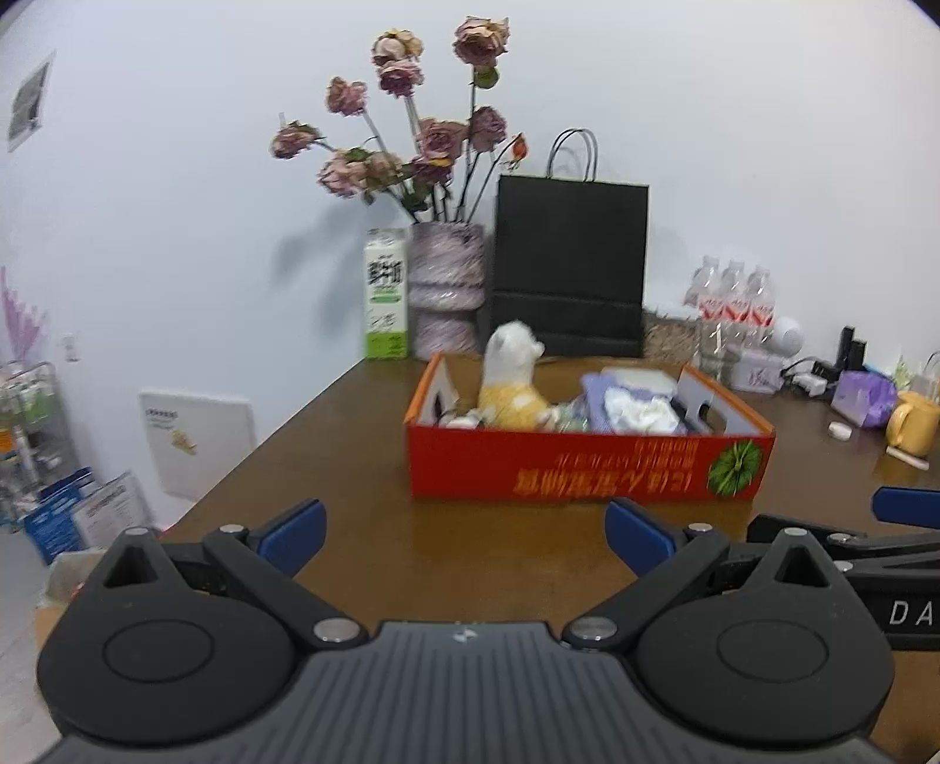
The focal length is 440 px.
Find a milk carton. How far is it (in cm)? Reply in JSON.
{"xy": [386, 294], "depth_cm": 75.1}
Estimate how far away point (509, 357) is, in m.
0.448
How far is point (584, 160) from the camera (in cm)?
71.9
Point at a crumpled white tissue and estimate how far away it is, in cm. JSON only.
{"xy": [638, 406], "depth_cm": 39.0}
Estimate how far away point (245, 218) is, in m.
0.833
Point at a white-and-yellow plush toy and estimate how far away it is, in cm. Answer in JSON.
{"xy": [512, 382], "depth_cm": 45.7}
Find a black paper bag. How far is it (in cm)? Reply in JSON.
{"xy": [570, 271], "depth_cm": 68.6}
